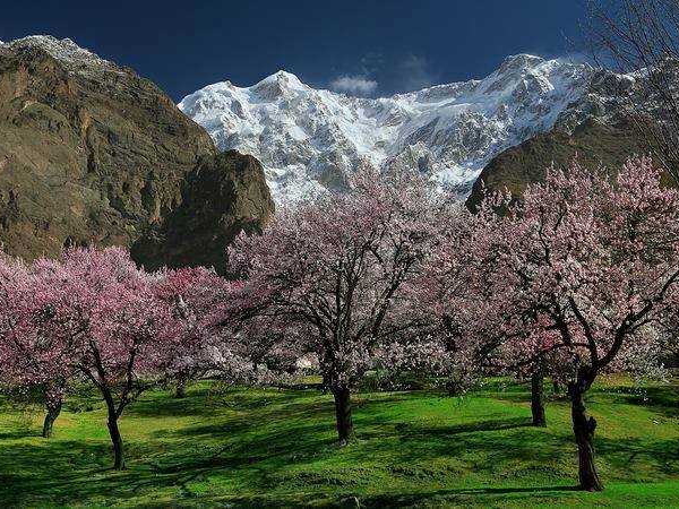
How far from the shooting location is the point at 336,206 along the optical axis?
26.6 metres

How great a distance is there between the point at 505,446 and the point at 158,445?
17.2 meters

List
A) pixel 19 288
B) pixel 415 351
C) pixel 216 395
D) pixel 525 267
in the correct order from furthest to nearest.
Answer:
1. pixel 216 395
2. pixel 19 288
3. pixel 415 351
4. pixel 525 267

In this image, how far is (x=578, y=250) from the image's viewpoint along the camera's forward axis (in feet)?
59.3

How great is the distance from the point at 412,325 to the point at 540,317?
9.79 meters

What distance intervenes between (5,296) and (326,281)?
999 inches

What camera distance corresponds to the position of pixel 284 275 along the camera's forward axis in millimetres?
23819

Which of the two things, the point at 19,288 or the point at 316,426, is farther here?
the point at 19,288

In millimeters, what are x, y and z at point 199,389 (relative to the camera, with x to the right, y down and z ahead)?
(-12646, 12240, 53007)

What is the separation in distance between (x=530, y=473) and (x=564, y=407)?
457 inches

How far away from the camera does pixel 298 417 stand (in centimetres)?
3291

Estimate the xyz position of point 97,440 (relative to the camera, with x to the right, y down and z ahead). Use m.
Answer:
(-12.93, 9.97, 31.37)

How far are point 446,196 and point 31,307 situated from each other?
2224 centimetres

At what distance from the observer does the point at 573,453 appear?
22.0m

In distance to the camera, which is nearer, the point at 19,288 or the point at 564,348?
the point at 564,348

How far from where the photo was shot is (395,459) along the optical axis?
2218cm

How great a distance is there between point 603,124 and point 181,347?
18116mm

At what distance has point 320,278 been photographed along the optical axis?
24159 millimetres

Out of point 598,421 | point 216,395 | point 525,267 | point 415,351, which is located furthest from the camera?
point 216,395

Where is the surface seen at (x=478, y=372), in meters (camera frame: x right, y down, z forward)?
(4.54, 3.87, 19.13)

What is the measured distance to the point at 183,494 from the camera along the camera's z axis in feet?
66.5

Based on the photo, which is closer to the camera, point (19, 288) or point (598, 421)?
point (598, 421)

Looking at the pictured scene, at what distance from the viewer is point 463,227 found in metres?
31.0
